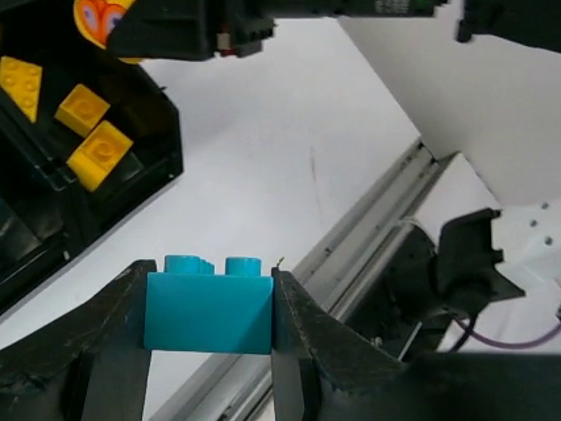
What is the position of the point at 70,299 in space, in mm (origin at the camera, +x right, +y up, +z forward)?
(-162, -69, 385)

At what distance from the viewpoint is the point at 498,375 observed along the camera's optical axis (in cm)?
3.4

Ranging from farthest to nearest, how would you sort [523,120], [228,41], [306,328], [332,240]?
[523,120] → [332,240] → [228,41] → [306,328]

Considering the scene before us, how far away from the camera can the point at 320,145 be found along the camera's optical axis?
631mm

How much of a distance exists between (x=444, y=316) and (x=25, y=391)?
2.070 ft

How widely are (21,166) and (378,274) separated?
397 mm

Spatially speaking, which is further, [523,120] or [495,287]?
[523,120]

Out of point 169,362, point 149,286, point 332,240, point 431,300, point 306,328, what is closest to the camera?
point 306,328

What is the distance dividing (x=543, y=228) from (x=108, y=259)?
0.37 metres

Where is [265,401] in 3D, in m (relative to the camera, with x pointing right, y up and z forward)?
(-0.014, -0.172, 0.461)

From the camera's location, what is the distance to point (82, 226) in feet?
1.19

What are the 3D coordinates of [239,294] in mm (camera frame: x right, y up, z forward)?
(-10, -21, 128)

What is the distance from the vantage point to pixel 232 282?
128 millimetres

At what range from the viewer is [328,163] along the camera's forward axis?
62.6 centimetres

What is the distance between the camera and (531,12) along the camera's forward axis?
0.26 m

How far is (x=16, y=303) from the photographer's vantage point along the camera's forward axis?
33.4 centimetres

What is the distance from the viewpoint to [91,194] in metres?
0.42

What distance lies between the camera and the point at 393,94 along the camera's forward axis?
81.7 centimetres

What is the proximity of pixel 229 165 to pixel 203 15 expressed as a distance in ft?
0.81

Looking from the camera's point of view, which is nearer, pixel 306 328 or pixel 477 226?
pixel 306 328

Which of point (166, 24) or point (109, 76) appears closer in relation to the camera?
point (166, 24)

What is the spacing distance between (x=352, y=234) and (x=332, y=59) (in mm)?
251

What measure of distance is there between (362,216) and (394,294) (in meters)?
0.11
